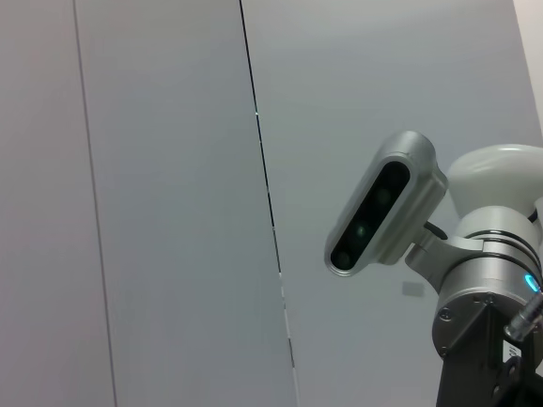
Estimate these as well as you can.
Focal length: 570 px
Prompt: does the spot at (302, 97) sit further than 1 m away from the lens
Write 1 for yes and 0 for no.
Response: 0

